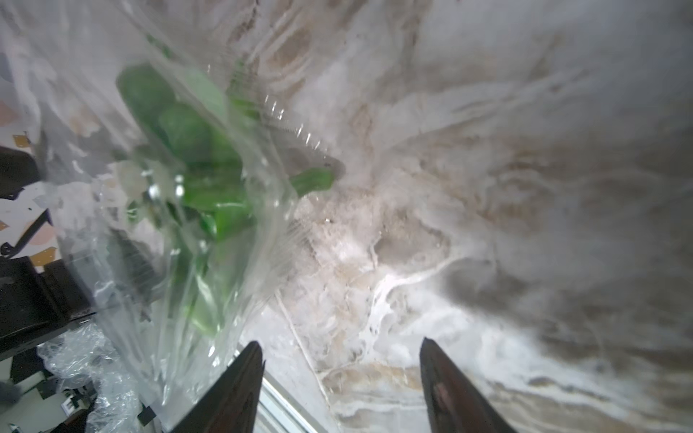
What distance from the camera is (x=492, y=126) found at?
8.3 centimetres

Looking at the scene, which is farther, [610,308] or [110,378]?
[110,378]

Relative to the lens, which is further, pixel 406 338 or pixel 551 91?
pixel 406 338

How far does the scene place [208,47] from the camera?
139 mm

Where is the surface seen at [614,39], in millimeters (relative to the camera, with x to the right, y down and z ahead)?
(73, -44, 64)

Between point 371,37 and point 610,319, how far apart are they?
4.99 inches

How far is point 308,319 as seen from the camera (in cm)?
16.5

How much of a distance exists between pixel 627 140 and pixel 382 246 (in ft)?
0.283

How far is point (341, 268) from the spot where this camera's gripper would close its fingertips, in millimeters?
48

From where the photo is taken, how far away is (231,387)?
7.0 cm

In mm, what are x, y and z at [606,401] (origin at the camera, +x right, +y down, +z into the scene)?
(99, 64, 90)

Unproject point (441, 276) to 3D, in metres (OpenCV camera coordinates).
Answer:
(0.045, 0.025, 0.108)

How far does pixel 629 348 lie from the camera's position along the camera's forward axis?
0.082 m

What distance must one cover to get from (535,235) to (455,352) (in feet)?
0.209

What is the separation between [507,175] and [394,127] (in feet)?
0.146

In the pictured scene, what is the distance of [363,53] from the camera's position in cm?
9.7

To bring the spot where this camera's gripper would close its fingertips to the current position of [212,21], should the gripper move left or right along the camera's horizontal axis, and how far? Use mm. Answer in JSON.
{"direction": "left", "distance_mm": 71}

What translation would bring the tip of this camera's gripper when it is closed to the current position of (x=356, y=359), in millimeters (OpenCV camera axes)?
(9, 34, 58)

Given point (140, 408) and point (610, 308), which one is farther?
point (140, 408)

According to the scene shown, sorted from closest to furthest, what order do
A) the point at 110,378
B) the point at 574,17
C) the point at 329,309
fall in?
the point at 574,17, the point at 329,309, the point at 110,378

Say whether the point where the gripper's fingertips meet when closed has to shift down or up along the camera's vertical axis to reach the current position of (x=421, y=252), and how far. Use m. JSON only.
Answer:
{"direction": "up", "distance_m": 0.035}

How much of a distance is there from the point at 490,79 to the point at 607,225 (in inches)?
2.23

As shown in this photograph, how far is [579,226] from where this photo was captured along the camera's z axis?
0.079 m

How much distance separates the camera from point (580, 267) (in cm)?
8.2

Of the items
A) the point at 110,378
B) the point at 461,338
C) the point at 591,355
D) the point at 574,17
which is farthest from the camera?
the point at 110,378

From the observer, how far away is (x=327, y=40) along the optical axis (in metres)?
0.103

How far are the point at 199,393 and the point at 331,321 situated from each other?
0.752ft
